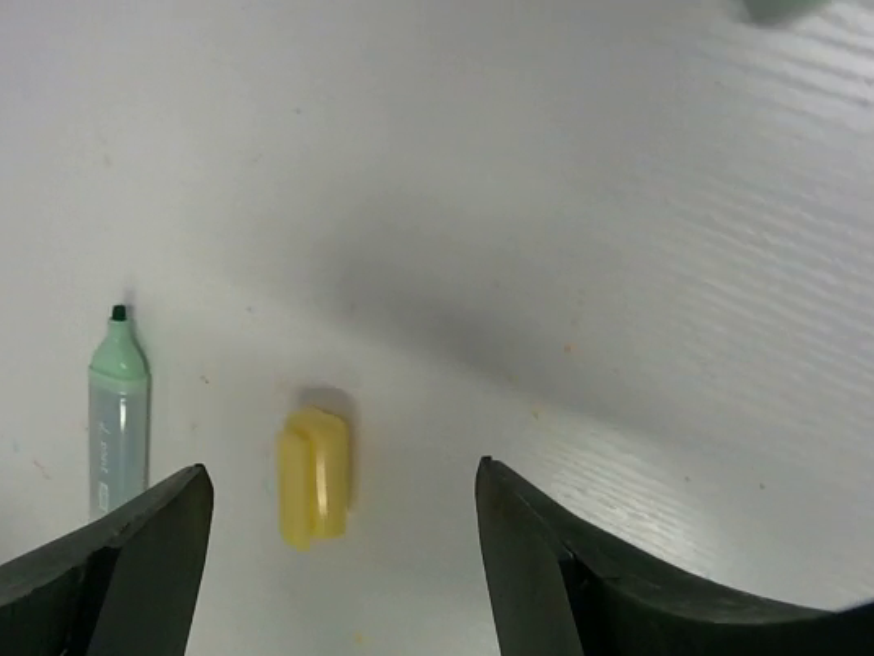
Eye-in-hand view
At full length, the yellow highlighter at (313, 438) measures close to 4.4 centimeters.
The scene depth at the yellow highlighter at (313, 438) is 20.4 centimeters.
The span of the yellow highlighter at (313, 438) from edge to edge is 2.3 centimeters.
Relative to the camera, the green highlighter at (118, 376) sits at a depth of 23.5 centimeters.
